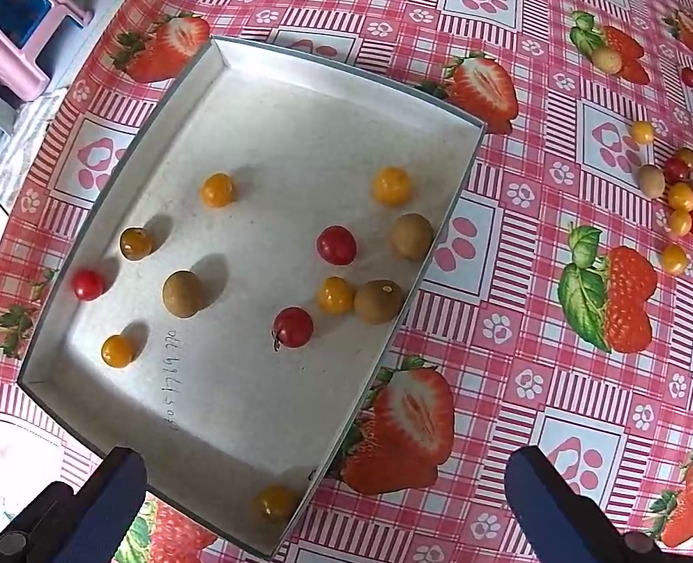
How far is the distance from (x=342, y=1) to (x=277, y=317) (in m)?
0.283

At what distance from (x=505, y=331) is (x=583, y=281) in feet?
0.225

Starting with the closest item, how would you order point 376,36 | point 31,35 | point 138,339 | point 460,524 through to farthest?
1. point 460,524
2. point 138,339
3. point 376,36
4. point 31,35

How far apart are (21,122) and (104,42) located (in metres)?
1.134

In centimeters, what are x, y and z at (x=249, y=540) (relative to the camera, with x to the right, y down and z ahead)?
(-5.5, 14.7, 20.9)

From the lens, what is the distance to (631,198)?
27.3 centimetres

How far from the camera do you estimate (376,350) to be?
0.253 meters

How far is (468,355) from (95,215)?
260mm

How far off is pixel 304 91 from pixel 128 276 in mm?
183

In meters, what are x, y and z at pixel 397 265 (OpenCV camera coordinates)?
(0.031, -0.010, 0.263)

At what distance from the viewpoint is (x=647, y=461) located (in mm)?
231

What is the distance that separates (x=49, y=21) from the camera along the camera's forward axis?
3.011ft

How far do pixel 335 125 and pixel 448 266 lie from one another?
0.407 ft

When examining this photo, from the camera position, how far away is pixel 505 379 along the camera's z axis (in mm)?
250

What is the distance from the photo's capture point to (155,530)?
23.4 cm

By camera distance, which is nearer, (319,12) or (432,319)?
(432,319)

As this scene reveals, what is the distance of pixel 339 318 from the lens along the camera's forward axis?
0.844 ft

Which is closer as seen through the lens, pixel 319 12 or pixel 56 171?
pixel 56 171

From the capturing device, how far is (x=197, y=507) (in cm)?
21.6

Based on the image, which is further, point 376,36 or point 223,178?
point 376,36

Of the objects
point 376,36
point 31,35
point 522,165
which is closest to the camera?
point 522,165

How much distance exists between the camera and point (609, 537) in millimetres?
64

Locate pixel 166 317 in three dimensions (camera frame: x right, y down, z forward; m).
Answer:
(-0.116, 0.021, 0.261)
